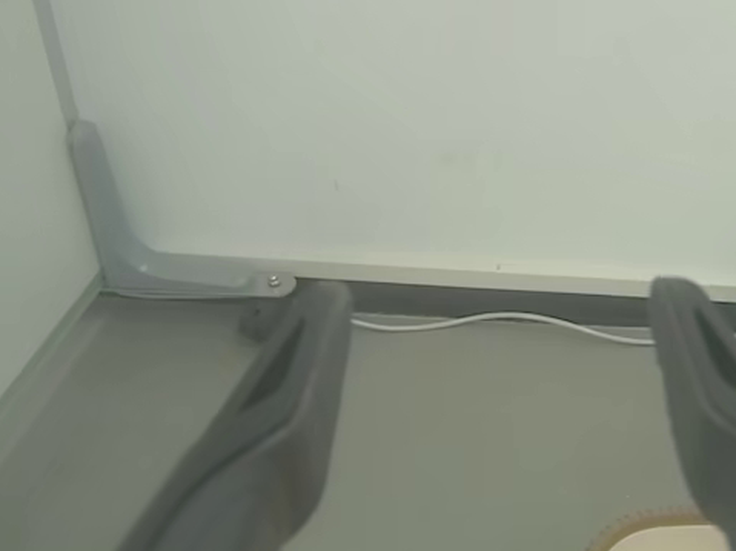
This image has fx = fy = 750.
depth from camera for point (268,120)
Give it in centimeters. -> 82 centimeters.
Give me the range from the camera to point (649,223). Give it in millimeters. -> 806 millimeters.
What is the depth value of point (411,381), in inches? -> 33 inches.
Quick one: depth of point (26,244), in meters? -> 0.78 meters.
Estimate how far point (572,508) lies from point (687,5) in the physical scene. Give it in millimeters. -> 486 millimeters.
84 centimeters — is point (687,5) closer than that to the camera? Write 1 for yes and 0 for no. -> 1
